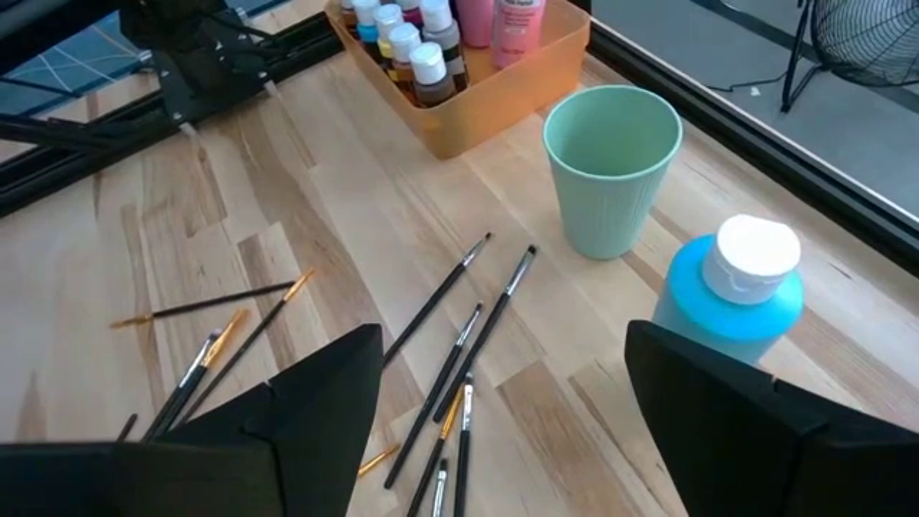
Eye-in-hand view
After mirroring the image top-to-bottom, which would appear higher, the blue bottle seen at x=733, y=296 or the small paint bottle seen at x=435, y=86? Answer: the blue bottle
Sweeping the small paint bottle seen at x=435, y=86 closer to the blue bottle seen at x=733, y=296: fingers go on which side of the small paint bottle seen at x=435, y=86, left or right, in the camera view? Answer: left
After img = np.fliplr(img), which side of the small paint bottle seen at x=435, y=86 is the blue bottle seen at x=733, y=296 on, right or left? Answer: left
